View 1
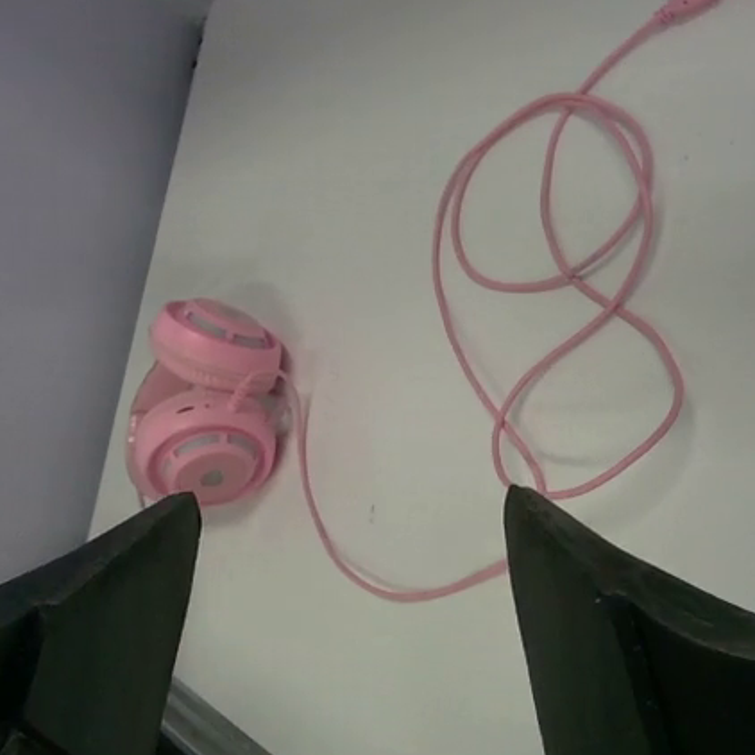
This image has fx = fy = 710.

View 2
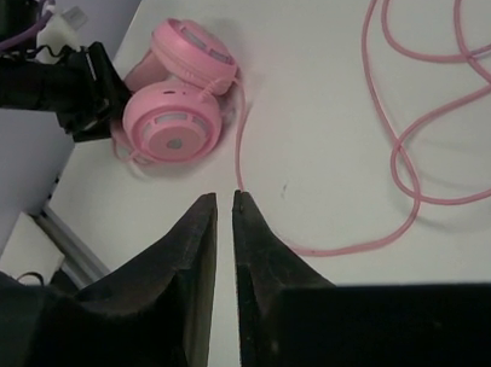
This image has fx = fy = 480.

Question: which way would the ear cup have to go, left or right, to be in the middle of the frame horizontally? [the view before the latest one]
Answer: right

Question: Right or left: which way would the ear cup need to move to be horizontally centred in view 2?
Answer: right

